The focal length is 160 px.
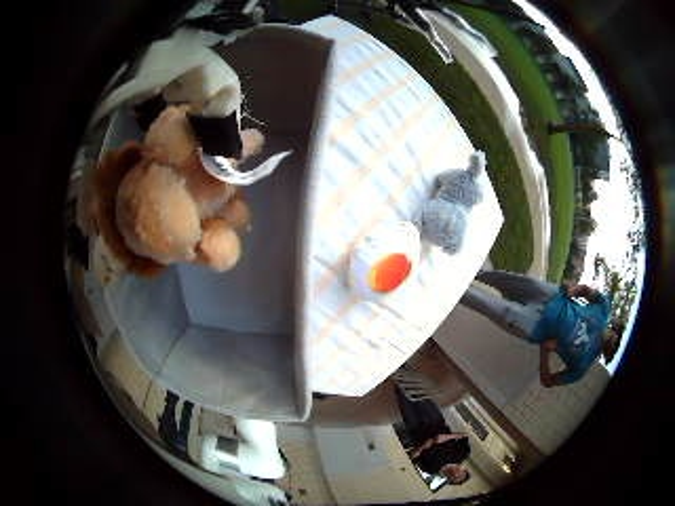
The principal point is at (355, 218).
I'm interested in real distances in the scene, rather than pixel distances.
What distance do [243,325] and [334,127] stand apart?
0.343m

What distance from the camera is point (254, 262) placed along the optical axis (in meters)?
0.197

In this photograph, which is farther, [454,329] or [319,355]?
[454,329]

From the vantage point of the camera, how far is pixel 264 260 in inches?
7.88

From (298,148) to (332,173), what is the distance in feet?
0.190

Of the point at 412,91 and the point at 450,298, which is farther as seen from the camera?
the point at 450,298

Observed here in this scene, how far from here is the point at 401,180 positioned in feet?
0.816

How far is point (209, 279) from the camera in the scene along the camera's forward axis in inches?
7.10

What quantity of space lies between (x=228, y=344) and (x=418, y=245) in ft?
1.093

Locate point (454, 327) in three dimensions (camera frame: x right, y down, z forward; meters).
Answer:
(1.078, 1.010, 1.340)

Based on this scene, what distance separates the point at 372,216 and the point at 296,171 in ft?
0.420

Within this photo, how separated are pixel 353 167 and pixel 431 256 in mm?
226

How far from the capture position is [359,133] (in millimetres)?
214

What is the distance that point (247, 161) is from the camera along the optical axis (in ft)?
0.555

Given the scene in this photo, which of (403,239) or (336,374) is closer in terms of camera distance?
(403,239)

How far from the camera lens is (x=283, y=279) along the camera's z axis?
212 millimetres

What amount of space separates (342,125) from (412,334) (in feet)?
1.502

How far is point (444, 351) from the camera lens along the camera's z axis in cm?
130.8

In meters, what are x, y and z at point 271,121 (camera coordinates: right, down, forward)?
(-0.093, -0.127, 0.144)

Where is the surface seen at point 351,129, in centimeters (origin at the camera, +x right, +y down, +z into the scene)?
(-0.3, -15.2, 21.0)

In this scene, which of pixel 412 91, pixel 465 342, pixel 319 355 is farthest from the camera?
pixel 465 342

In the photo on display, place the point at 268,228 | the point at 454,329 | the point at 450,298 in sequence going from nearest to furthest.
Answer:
the point at 268,228 < the point at 450,298 < the point at 454,329

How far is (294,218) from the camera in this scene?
0.654 ft
